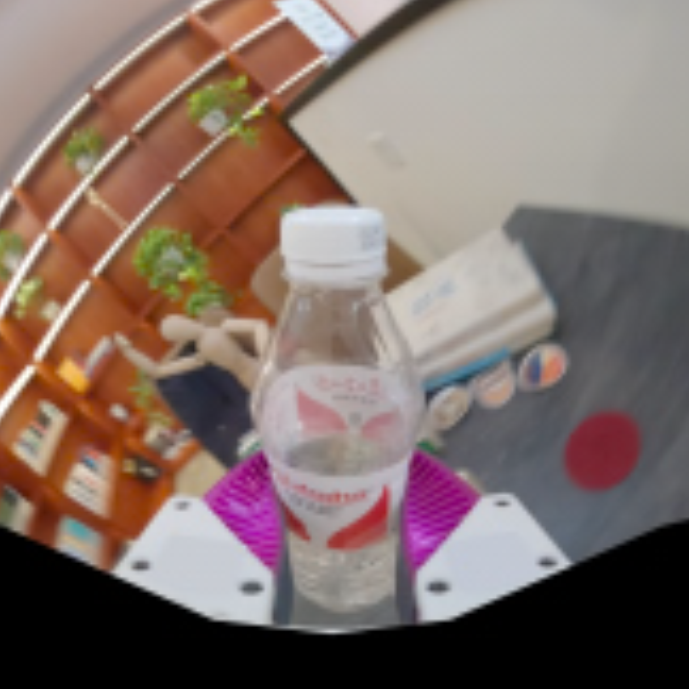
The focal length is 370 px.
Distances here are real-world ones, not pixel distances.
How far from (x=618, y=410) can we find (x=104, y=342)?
2.72m

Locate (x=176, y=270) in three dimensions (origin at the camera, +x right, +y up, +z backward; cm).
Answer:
(-103.4, 43.7, -209.3)

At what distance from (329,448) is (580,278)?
49.1cm

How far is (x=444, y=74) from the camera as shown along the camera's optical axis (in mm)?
477

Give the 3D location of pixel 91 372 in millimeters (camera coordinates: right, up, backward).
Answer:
(-1764, -253, -2171)

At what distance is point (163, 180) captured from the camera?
2.00 metres

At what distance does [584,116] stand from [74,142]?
8.131 ft

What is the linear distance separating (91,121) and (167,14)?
2.912 ft

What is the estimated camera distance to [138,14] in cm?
129.9

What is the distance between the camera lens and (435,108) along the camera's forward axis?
57.4 cm

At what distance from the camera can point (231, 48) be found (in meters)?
1.67

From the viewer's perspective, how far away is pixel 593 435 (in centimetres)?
31.5

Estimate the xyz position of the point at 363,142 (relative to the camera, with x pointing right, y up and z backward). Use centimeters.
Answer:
(5.5, 53.9, -89.5)

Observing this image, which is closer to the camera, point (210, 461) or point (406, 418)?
point (406, 418)

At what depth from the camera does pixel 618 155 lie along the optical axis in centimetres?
34.5

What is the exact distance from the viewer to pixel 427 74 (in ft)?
1.65

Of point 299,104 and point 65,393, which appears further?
point 65,393

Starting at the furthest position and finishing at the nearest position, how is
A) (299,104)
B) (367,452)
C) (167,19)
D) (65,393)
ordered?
(65,393)
(167,19)
(299,104)
(367,452)

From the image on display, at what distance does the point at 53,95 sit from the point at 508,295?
259.0 cm

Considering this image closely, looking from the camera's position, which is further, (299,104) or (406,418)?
(299,104)

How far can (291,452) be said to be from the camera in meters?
0.10

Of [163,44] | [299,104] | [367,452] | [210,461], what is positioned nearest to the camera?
[367,452]

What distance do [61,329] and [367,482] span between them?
280.2 cm
